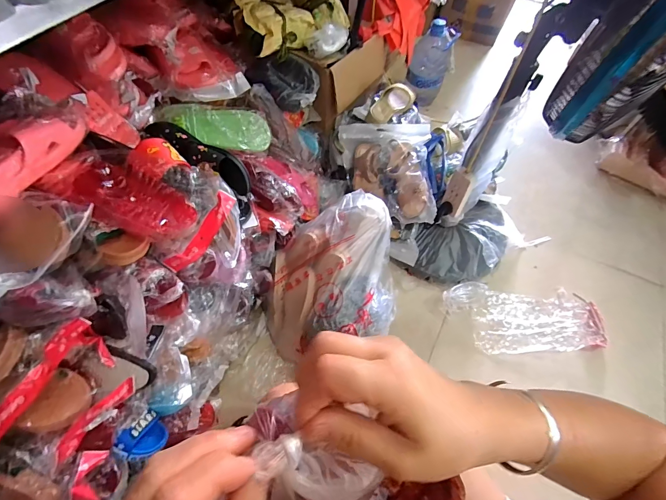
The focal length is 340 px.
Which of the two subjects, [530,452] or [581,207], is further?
[581,207]

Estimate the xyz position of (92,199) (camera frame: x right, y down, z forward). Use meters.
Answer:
(-0.375, -0.078, 0.525)

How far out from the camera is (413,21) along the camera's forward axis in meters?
1.10

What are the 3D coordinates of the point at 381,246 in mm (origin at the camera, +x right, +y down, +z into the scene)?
(131, -9, 906)

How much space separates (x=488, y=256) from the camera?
1.03 m

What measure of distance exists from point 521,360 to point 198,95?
1079 millimetres

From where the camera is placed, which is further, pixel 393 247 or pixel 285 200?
pixel 393 247

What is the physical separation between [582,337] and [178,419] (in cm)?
107.5

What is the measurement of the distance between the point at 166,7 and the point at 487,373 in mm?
1173

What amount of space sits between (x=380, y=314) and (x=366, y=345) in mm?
662

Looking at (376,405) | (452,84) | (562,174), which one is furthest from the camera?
(452,84)

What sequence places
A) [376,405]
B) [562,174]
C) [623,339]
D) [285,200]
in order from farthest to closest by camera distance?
1. [562,174]
2. [623,339]
3. [285,200]
4. [376,405]

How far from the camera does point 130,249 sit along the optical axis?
22.00 inches

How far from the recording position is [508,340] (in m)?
0.97

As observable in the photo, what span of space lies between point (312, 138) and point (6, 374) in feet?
2.76

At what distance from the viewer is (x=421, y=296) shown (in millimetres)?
1027

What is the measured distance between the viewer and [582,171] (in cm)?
127.9

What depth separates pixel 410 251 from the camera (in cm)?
103.6

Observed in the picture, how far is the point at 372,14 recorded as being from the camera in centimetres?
105.1

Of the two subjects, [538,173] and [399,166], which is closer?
[399,166]

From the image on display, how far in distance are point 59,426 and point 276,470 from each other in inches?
19.24

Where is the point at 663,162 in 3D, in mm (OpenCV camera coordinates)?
(1189, -313, 1216)

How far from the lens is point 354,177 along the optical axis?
3.401 ft
